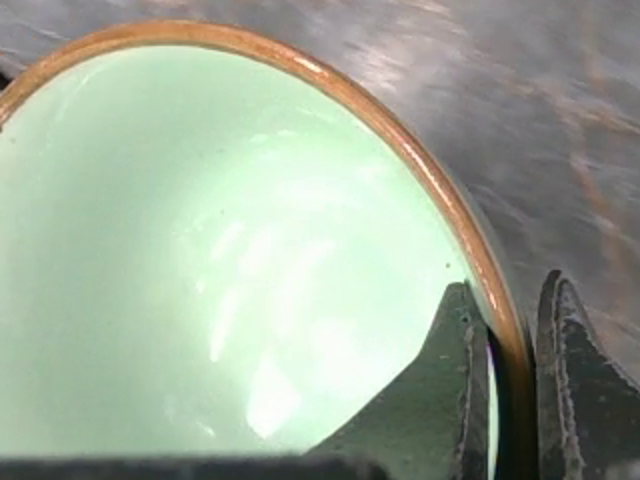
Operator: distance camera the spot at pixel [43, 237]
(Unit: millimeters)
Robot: Looks like 179 mm.
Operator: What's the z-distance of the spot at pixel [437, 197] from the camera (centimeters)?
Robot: It's about 11.7 cm away.
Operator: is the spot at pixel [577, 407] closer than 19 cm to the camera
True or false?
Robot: True
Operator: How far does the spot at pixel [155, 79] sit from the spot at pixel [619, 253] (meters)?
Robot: I'd say 0.132 m.
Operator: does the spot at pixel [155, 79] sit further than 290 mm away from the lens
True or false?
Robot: False
